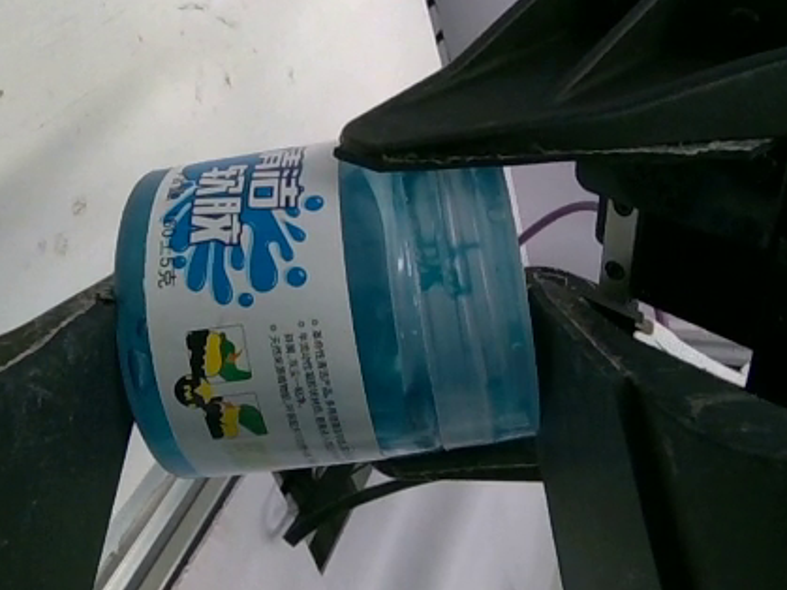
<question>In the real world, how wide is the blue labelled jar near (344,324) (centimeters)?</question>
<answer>6.8 cm.</answer>
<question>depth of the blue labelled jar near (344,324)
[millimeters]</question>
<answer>119 mm.</answer>
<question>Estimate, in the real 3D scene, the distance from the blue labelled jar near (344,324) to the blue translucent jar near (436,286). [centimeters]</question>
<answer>1.6 cm.</answer>
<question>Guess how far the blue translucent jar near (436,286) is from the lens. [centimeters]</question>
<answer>11.8 cm.</answer>
